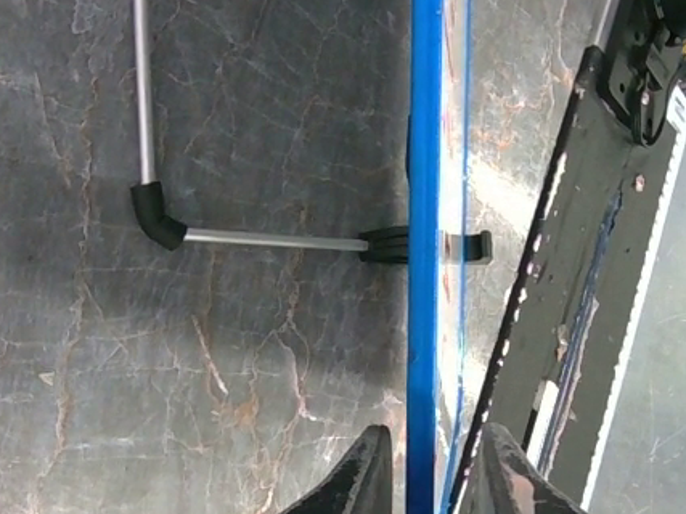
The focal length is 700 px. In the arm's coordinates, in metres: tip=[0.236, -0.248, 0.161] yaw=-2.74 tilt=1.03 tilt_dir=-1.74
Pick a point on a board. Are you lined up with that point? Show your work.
Board: pixel (429, 479)
Going straight down, the gripper lands at: (164, 383)
Gap right in the picture ≈ -0.010 m (measured in the arm's xy plane; from this camera angle, the point appears right of the landing spot)
Gap up in the picture ≈ -0.005 m
Picture right, in the arm's axes = (cos(yaw), sin(yaw)) = (cos(-2.74), sin(-2.74)) = (-0.920, -0.391)
Picture up, in the arm's axes = (-sin(yaw), cos(yaw)) = (0.391, -0.920)
Move = gap right * picture right + gap up * picture up = -0.010 * (-0.920, -0.391) + (-0.005) * (0.391, -0.920) = (0.007, 0.009) m
New position = tip + move = (0.236, -0.248) + (0.007, 0.009) = (0.243, -0.239) m
Length of the move = sqrt(0.007^2 + 0.009^2) = 0.011 m
Lined up (within 0.02 m)? 0.011 < 0.02, so yes
